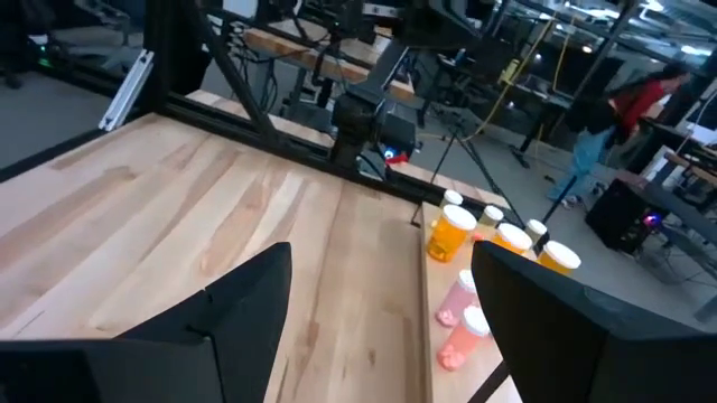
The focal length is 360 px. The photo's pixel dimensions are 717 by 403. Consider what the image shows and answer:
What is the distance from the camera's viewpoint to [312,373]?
337mm

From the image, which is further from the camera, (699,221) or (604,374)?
(699,221)

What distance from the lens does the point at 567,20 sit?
3536mm

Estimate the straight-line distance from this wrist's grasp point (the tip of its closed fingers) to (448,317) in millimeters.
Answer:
304

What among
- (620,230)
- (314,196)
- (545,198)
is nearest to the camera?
(314,196)

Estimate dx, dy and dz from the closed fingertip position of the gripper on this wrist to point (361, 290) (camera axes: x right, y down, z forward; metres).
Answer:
(-0.004, 0.096, 0.342)

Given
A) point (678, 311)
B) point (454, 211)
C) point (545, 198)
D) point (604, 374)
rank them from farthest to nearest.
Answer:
point (545, 198), point (678, 311), point (454, 211), point (604, 374)

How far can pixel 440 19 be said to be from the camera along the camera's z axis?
380 mm

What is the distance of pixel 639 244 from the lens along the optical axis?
297.5 cm

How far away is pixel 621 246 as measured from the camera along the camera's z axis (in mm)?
2996

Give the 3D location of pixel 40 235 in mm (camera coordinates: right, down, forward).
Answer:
(-316, 39, 364)

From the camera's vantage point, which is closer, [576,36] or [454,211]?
[454,211]

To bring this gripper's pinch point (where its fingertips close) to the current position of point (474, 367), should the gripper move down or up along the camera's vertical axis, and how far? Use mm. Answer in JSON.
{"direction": "down", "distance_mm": 144}

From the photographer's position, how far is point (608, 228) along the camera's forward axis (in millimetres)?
3067

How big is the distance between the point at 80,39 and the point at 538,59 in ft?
13.160

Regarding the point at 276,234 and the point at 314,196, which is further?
the point at 314,196

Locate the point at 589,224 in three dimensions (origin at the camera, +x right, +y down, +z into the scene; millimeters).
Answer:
(2114, 245, 3285)

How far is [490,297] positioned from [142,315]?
13.17 inches

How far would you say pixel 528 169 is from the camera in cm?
407.6

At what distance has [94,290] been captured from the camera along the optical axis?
1.094 ft

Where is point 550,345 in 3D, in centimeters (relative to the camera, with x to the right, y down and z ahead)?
(4.0, 3.0, 7.5)

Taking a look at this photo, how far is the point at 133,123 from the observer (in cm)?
60.6

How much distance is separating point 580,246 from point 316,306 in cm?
304.8

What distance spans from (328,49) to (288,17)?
427 millimetres

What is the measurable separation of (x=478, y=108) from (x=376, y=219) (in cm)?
372.5

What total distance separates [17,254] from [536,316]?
1.444ft

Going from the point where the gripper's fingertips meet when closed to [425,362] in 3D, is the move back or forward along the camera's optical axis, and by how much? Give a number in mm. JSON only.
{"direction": "forward", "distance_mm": 243}
